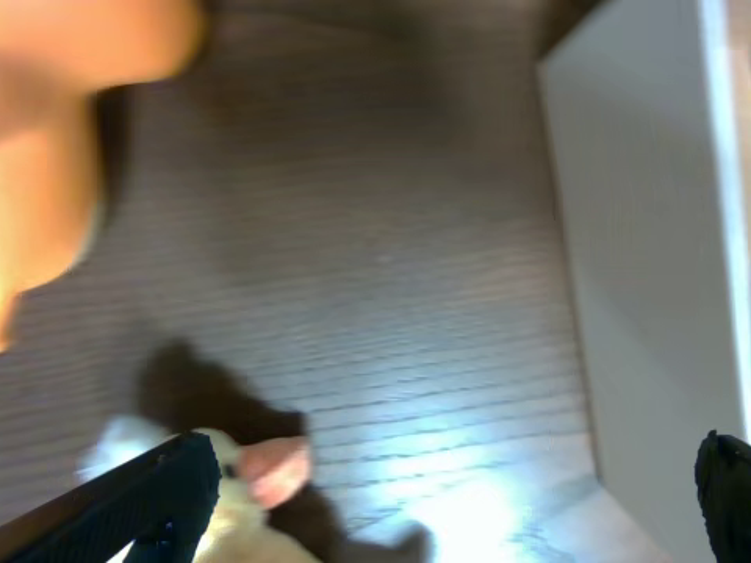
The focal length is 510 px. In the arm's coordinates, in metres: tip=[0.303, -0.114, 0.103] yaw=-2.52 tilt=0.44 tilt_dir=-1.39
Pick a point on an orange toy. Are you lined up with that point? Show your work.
Orange toy: at (38, 52)
Spot straight below the gripper: (394, 347)
Gap right in the picture ≈ -0.094 m
Gap up in the picture ≈ 0.088 m
Picture right, in the arm's axes = (cos(yaw), sin(yaw)) = (cos(-2.52), sin(-2.52)) = (-0.813, -0.582)
Picture up, in the arm's axes = (-sin(yaw), cos(yaw)) = (0.582, -0.813)
Move = gap right × picture right + gap up × picture up = -0.094 × (-0.813, -0.582) + 0.088 × (0.582, -0.813) = (0.128, -0.017) m
Target = tip + move = (0.303, -0.114) + (0.128, -0.017) = (0.431, -0.131) m
Distance to move = √(0.128² + (-0.017)²) = 0.129 m
Lined up (within 0.02 m)? 0.129 ≥ 0.02, so no
